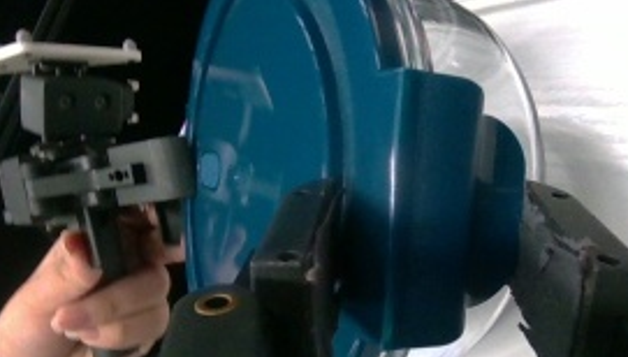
The surface at (170, 172) or the surface at (265, 193), farther from camera?
[A] the surface at (170, 172) [B] the surface at (265, 193)

A

Does the camera see the surface at (286, 163) at a greater distance than the surface at (112, 38)?
[A] No [B] Yes

A

Answer this for the image: the surface at (541, 114) closer to the camera than the surface at (1, 133)?
[A] Yes [B] No

A

Depth to the surface at (121, 5), please.
[A] 113.6 centimetres [B] 248.7 centimetres

A

